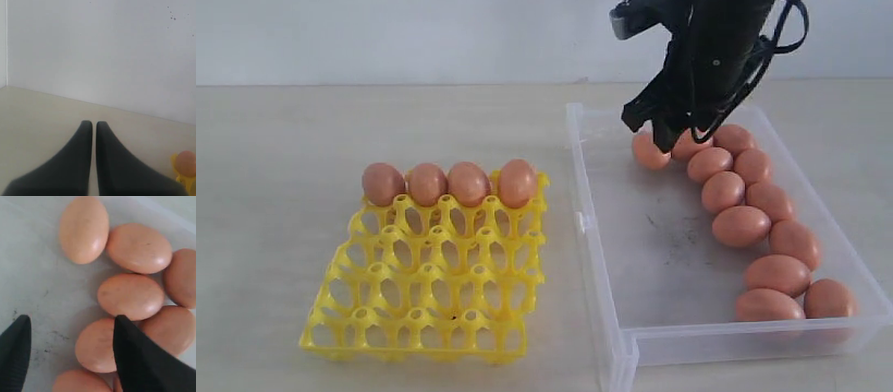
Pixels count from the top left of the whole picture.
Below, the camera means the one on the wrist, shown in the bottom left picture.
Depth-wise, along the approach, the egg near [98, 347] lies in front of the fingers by 5 centimeters.
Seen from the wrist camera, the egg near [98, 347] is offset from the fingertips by 2 centimeters right.
